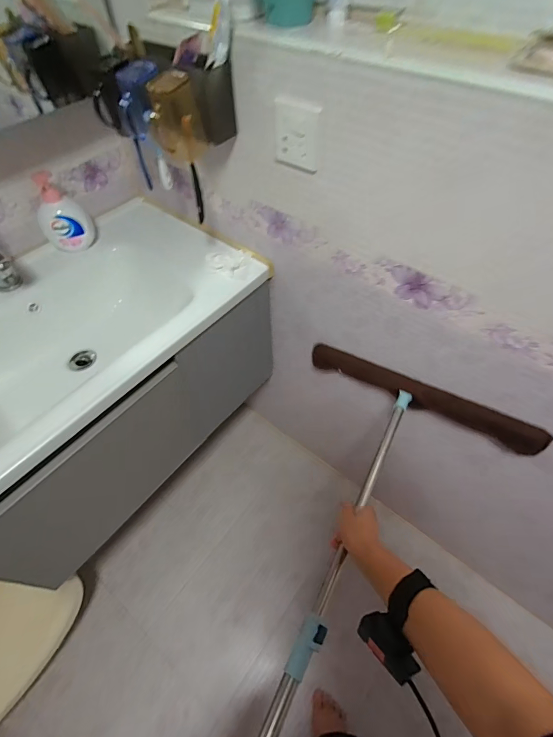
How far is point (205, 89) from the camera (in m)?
0.568
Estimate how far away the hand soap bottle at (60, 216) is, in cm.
79.2
